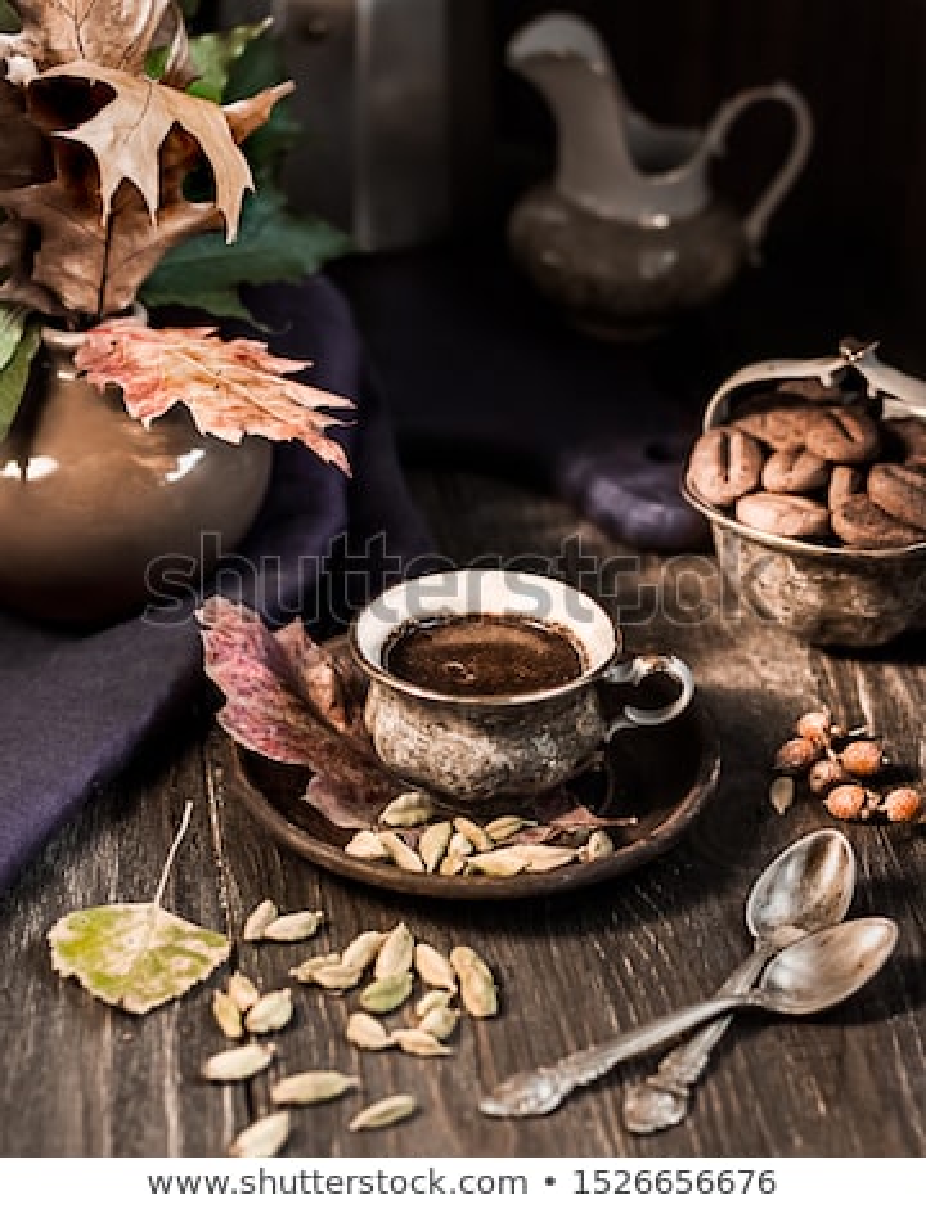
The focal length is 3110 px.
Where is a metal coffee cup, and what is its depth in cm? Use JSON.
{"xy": [500, 721], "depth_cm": 68.9}
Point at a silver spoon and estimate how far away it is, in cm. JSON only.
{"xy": [778, 989], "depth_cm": 66.0}
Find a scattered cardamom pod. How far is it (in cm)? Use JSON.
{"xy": [312, 1086], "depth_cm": 63.6}
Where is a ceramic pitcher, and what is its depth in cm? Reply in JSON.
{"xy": [634, 191], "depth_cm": 93.8}
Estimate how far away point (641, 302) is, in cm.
94.5
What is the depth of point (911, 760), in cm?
75.2
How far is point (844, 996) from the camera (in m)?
0.656
